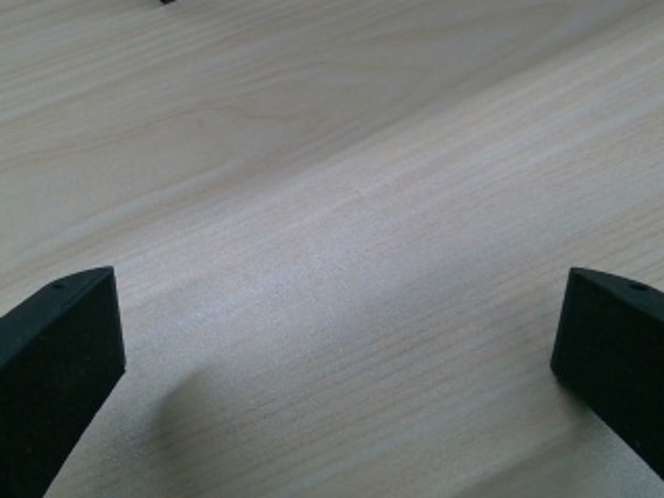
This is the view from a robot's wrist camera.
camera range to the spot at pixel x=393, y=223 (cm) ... 17.2
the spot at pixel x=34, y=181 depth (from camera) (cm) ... 19.8
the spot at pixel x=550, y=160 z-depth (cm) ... 18.2
